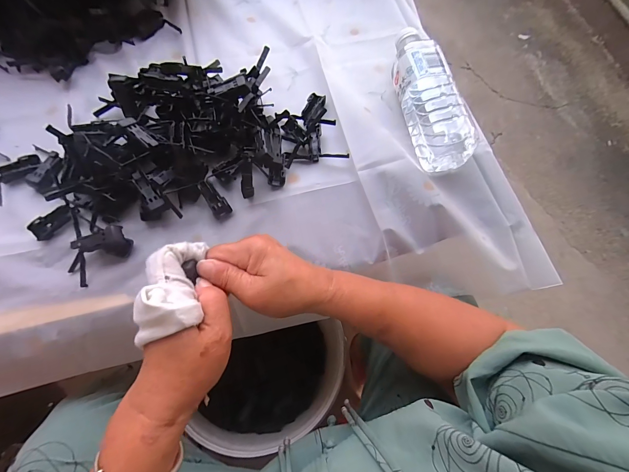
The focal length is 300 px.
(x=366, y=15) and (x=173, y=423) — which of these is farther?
(x=366, y=15)

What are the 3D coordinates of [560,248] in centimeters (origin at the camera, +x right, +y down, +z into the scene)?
(79.3, 4.0, 95.3)

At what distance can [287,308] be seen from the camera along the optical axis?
24.8cm

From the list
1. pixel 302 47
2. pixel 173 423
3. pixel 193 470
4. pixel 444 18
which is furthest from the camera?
pixel 444 18

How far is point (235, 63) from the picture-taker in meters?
0.436

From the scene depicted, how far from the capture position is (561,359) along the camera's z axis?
0.230 metres

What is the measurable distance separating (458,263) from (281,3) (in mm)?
489

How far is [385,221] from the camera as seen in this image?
34.5cm

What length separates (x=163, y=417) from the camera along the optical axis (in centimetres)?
20.2

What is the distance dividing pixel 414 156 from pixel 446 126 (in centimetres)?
5.4

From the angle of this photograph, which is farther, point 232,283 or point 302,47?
point 302,47

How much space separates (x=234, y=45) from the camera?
0.453 meters

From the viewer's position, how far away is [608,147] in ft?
3.651

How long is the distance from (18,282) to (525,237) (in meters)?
0.557

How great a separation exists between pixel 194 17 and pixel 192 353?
19.93 inches

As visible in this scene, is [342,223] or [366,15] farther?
[366,15]

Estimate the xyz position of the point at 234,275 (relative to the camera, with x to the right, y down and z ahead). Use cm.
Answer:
(-6.7, 3.3, 24.6)

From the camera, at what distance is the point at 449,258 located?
345mm

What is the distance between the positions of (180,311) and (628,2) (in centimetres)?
202.6

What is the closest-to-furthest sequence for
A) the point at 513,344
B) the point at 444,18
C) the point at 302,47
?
the point at 513,344 < the point at 302,47 < the point at 444,18

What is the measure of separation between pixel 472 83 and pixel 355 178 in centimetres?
111.6

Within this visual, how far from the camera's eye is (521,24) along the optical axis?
130.4 cm

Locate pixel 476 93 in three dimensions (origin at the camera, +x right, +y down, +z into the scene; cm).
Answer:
(63.4, -55.9, 116.0)
